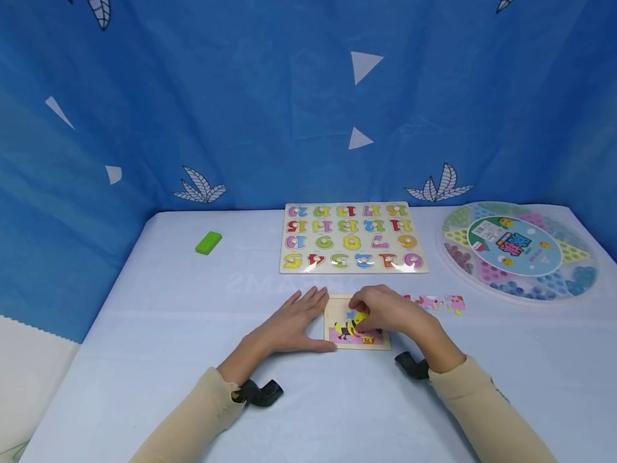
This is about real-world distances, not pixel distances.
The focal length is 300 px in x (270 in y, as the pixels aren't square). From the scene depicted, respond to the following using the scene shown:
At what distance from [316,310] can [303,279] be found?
88 millimetres

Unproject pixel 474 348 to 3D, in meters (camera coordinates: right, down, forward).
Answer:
(0.266, 0.209, 0.489)

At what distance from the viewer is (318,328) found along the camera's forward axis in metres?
0.52

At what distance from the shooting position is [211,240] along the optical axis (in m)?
0.66

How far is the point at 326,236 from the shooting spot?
66.3 centimetres

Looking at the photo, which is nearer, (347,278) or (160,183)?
(347,278)

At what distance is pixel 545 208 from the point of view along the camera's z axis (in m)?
0.70

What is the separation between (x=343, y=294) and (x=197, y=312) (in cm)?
27.7

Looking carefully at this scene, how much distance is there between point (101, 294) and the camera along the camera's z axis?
559 mm

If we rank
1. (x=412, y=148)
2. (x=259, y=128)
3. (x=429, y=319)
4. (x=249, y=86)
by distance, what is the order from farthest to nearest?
(x=412, y=148), (x=259, y=128), (x=249, y=86), (x=429, y=319)

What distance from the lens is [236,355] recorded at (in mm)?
438

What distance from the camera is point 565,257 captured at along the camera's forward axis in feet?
1.95

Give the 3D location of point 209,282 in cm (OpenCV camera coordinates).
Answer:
(-20.1, 11.5, 59.0)

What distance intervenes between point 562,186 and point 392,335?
1.727ft

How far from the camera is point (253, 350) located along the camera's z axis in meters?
0.44

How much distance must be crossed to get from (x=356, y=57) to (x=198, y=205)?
1.659 ft

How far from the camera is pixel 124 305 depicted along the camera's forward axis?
556mm

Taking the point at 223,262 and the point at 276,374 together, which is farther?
the point at 223,262

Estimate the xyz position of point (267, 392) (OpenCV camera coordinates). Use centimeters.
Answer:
(-5.9, 26.1, 42.7)

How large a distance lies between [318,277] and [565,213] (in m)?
0.58

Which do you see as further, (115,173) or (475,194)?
(475,194)

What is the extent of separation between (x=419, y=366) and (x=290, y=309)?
0.729 ft

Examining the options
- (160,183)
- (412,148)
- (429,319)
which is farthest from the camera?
(160,183)
